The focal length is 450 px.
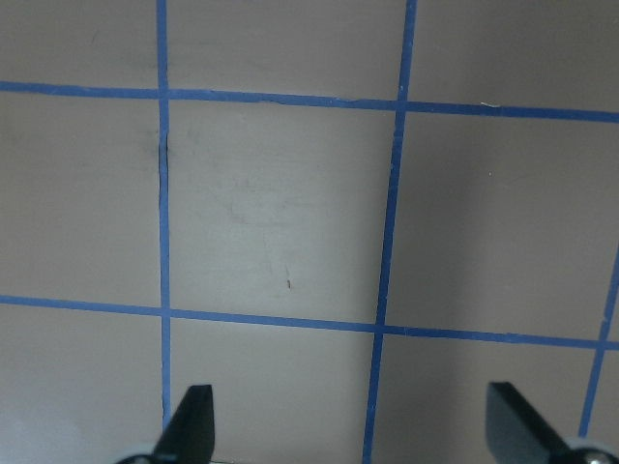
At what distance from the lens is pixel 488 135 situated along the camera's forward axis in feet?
1.46

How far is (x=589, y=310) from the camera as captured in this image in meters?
0.47

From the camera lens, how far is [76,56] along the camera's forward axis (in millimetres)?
450

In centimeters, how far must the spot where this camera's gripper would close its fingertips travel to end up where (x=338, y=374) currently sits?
36.2

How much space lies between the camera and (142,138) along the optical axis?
46.4cm

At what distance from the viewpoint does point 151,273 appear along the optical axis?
0.49 meters

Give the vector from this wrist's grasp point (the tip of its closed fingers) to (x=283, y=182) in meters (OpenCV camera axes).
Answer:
(-0.043, -0.109, 0.305)

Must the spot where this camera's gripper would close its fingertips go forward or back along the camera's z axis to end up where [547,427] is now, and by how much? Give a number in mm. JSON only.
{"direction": "back", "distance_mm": 44}

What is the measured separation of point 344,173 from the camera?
0.46m

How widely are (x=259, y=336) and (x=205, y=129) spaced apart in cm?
23.4

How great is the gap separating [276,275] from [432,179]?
0.636ft

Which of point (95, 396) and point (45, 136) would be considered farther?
point (95, 396)

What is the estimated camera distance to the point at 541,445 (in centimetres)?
11.0

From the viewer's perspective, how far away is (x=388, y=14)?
42.6cm

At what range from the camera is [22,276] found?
1.655 feet

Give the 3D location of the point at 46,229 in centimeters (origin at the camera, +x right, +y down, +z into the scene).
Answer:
(-29.4, -0.2, 49.1)

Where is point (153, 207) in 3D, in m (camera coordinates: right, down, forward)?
(-0.172, -0.026, 0.479)

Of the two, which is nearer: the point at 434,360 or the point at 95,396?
the point at 434,360

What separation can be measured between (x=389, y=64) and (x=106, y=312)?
1.335 ft

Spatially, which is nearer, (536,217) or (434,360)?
(536,217)

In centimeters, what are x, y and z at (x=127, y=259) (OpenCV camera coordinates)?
(-20.6, 3.1, 49.3)

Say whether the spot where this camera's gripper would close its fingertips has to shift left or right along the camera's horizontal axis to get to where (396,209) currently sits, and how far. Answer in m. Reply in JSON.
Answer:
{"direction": "right", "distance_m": 0.073}

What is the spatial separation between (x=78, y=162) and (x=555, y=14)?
1.629ft

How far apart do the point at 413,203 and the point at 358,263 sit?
0.281 feet

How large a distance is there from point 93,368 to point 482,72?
534 mm
